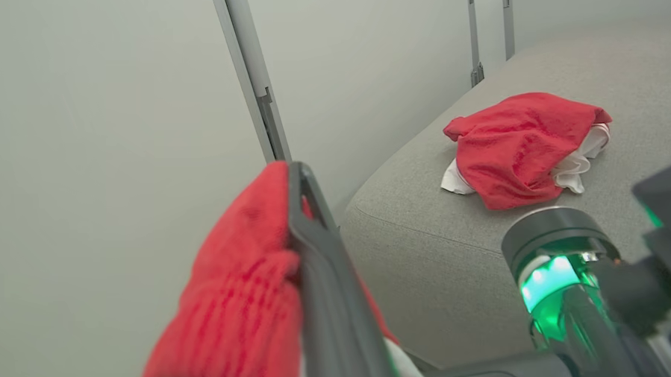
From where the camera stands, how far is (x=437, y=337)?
53.4 cm

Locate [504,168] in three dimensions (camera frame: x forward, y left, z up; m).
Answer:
(0.436, -0.192, 0.025)

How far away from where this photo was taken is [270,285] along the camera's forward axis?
72 millimetres

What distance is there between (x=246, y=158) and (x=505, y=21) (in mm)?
1198

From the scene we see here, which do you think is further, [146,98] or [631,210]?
[146,98]

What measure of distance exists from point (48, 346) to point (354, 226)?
1.557 feet

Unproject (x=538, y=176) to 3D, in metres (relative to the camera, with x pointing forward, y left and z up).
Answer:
(0.430, -0.226, 0.015)

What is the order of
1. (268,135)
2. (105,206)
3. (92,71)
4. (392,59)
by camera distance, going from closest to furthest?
1. (92,71)
2. (105,206)
3. (268,135)
4. (392,59)

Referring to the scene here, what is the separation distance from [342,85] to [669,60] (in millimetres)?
652

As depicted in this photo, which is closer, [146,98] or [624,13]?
[146,98]

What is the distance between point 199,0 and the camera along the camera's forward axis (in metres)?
0.577

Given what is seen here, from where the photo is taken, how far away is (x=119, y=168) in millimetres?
526

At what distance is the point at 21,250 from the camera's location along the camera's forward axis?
1.460ft

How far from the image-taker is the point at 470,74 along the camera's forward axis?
1552 mm

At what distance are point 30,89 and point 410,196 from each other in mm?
536

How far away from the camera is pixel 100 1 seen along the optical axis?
1.508 feet

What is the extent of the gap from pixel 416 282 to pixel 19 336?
1.764ft

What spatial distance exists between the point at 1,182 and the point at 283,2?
581mm

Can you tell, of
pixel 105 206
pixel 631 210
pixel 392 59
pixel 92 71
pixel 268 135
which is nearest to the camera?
pixel 631 210

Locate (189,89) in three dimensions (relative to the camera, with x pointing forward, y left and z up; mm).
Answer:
(594, 250, 169)

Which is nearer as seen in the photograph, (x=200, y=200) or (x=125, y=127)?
(x=125, y=127)

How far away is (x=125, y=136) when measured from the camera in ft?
1.719

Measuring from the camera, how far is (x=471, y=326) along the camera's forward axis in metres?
0.481
